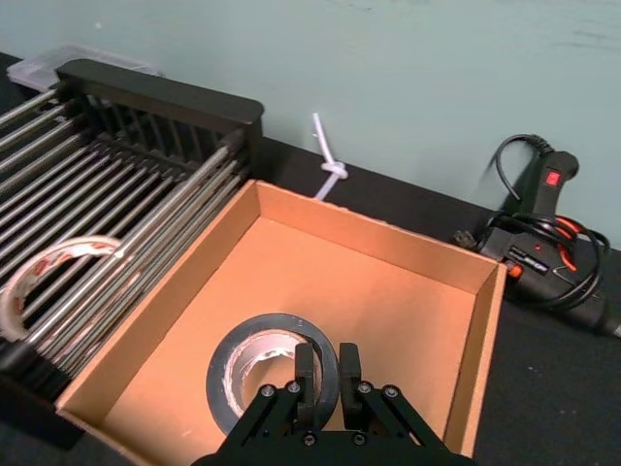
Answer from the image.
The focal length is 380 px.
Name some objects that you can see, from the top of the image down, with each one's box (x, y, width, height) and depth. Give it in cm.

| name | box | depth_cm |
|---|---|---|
| clear plastic container | [7, 44, 155, 48] | 42.9 |
| metal dish rack | [0, 60, 263, 387] | 37.2 |
| white zip tie | [312, 113, 36, 88] | 36.1 |
| cardboard box | [57, 182, 449, 283] | 27.4 |
| white tape roll | [0, 236, 120, 105] | 26.0 |

